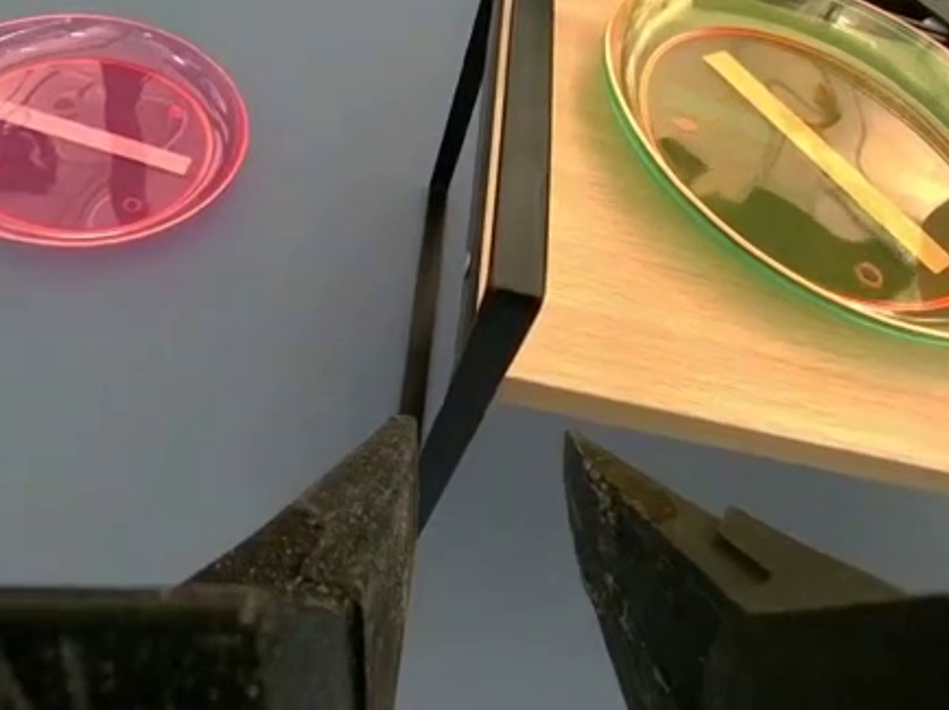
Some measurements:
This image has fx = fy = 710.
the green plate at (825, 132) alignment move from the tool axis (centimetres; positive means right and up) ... [12.6, 3.3]
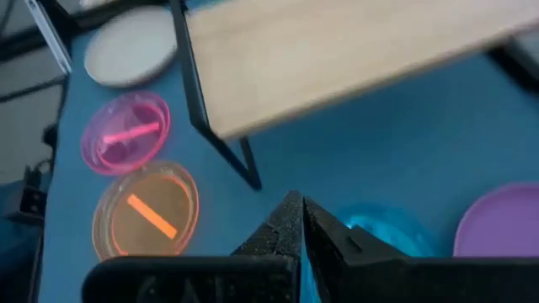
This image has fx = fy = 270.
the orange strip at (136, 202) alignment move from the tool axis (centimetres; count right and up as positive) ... [-20.6, -14.9]
